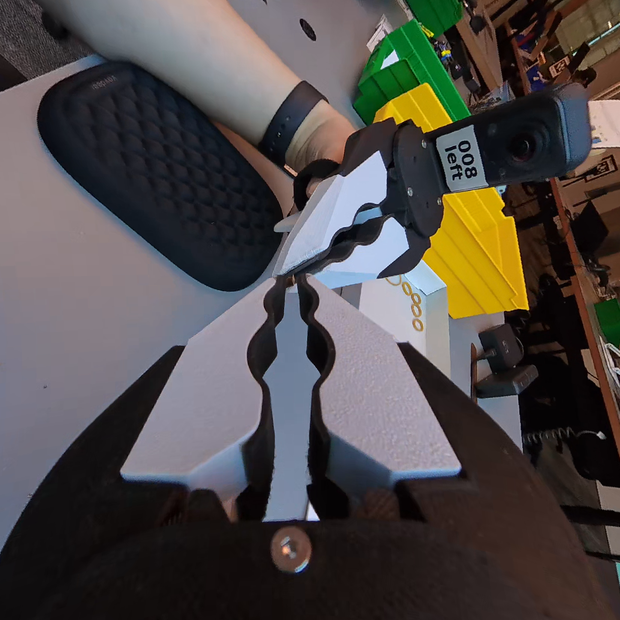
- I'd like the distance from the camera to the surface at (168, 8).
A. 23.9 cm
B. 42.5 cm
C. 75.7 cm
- A
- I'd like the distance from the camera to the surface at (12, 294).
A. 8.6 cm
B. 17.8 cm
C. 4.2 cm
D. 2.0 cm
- B
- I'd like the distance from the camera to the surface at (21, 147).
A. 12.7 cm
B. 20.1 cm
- B
